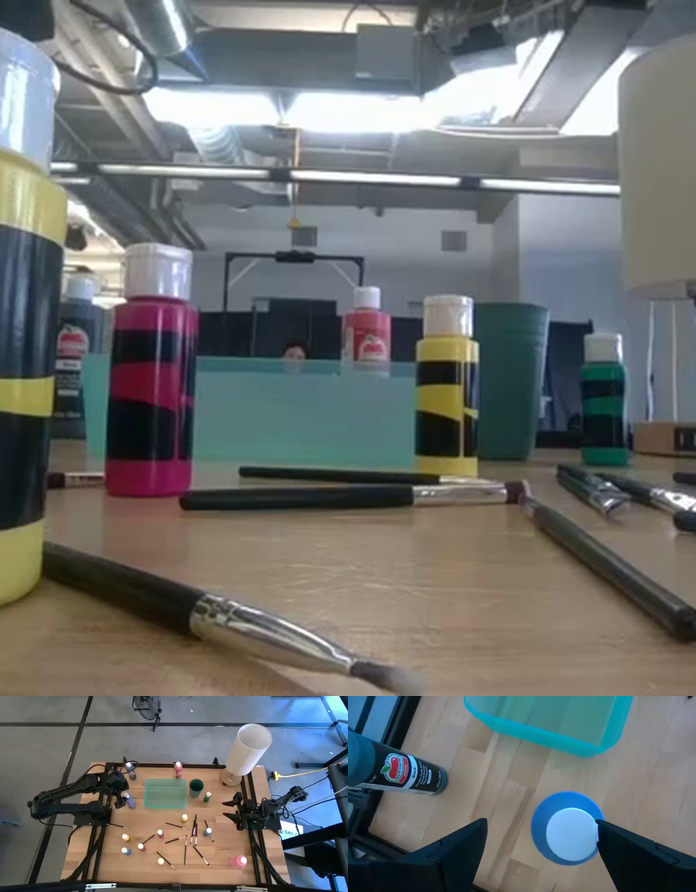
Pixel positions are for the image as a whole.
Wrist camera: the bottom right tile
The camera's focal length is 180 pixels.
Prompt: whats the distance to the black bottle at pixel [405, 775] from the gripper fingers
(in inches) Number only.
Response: 7

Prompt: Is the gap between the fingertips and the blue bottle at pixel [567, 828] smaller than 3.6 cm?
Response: yes

